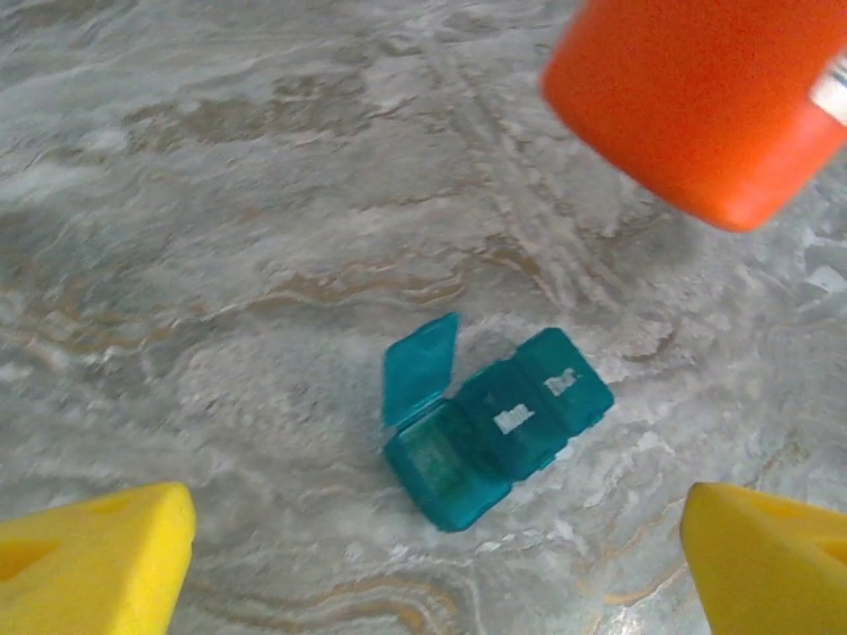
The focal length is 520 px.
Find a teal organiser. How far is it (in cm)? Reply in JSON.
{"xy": [457, 453], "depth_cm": 17.8}
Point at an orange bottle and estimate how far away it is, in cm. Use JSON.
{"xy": [712, 99], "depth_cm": 7.7}
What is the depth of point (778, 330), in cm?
28.8
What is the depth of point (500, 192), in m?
0.270
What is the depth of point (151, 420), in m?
0.171
